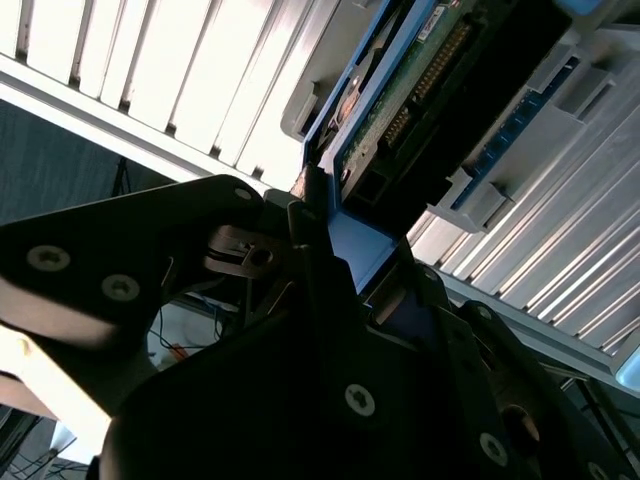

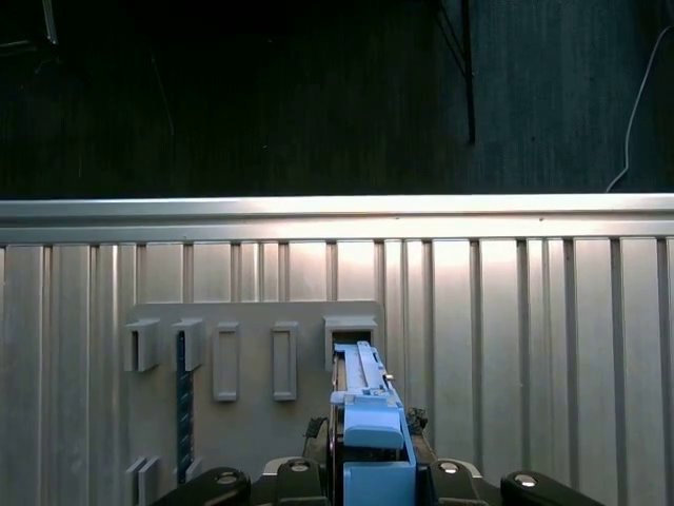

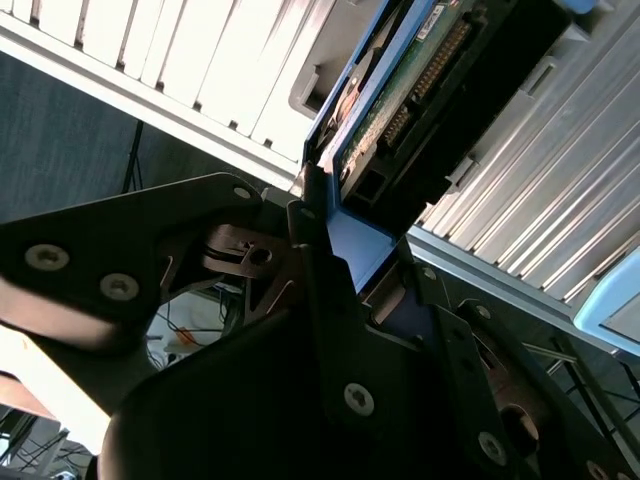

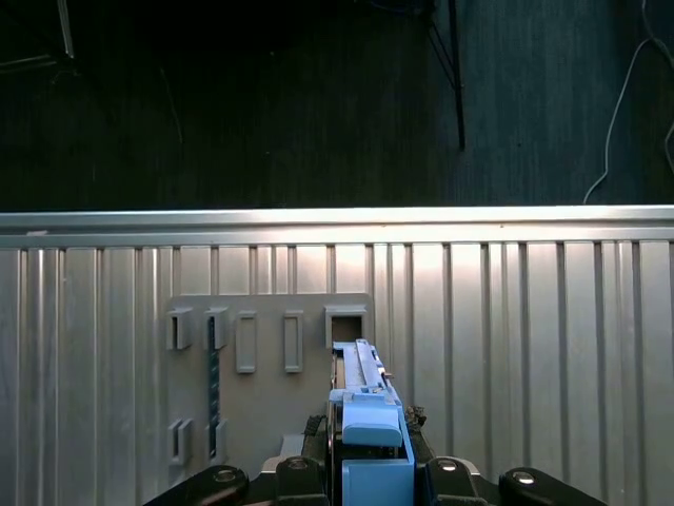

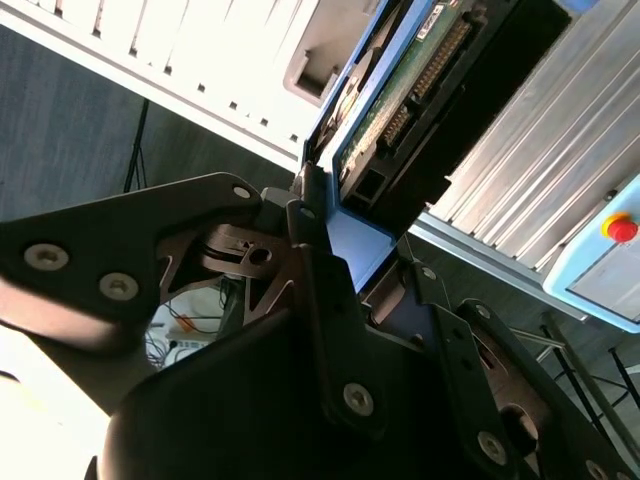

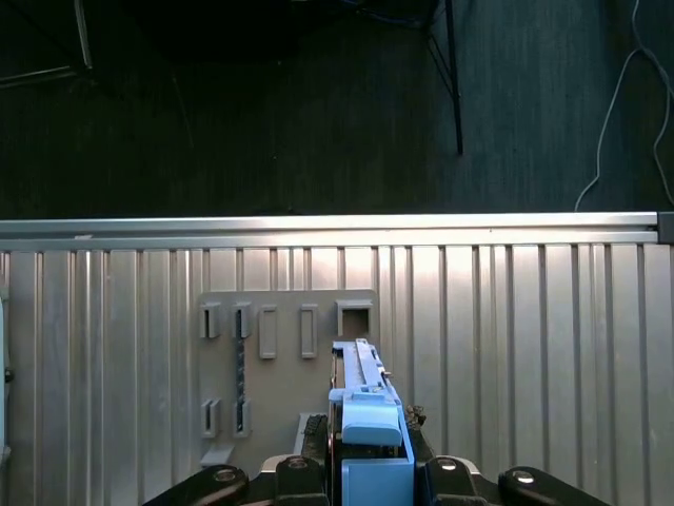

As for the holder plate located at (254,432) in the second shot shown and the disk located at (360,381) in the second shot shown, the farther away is the holder plate.
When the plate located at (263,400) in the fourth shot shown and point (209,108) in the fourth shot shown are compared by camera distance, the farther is point (209,108) in the fourth shot shown.
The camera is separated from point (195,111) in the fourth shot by 124.9 cm.
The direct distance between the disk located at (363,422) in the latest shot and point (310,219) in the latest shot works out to 38.0 cm.
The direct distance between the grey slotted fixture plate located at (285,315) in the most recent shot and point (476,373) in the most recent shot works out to 23.4 cm.
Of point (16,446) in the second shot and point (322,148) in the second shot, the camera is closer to point (16,446) in the second shot.
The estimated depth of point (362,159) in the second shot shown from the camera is 115.7 cm.
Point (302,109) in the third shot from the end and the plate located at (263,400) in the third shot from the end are 101.8 cm apart.
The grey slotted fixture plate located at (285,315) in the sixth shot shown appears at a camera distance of 47.8 cm.
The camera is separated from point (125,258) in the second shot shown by 34.4 cm.
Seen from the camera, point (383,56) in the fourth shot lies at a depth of 125.0 cm.
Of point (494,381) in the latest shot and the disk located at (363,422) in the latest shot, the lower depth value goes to the disk located at (363,422) in the latest shot.
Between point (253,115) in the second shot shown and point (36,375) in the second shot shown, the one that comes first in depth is point (36,375) in the second shot shown.
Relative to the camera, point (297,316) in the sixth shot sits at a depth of 47.8 cm.
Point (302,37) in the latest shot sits 131.6 cm from the camera.
